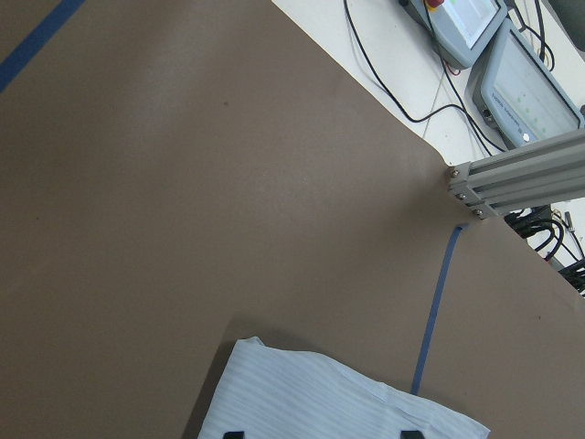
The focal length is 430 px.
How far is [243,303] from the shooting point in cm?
31.3

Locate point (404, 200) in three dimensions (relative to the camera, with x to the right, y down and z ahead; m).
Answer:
(0.112, -0.022, 0.429)

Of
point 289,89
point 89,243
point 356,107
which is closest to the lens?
point 89,243

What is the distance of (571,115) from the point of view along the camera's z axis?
0.863 metres

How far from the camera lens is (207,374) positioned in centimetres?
28.9

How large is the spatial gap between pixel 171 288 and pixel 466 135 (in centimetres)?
57.9

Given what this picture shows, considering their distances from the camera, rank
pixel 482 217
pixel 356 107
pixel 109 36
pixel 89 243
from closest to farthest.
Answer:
pixel 89 243 < pixel 109 36 < pixel 356 107 < pixel 482 217

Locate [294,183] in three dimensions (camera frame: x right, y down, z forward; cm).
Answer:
(0.2, -3.3, 35.8)

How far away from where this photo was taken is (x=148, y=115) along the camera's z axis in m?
0.298

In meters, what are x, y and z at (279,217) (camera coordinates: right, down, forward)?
(-0.011, -0.004, 0.343)

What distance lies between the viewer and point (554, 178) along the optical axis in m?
0.389

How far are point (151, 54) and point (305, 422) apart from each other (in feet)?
0.970

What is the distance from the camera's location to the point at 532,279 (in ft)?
1.761

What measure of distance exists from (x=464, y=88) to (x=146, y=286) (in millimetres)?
643

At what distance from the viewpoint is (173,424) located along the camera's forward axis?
272 mm

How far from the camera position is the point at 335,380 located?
0.345m

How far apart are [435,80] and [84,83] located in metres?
0.553

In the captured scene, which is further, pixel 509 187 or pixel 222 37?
pixel 509 187

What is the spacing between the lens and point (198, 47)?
0.330 metres

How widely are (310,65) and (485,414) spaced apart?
39.4 cm

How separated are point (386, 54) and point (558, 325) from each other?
0.438 metres

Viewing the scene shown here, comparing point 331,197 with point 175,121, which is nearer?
point 175,121

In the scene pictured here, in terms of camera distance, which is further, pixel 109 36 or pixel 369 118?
pixel 369 118
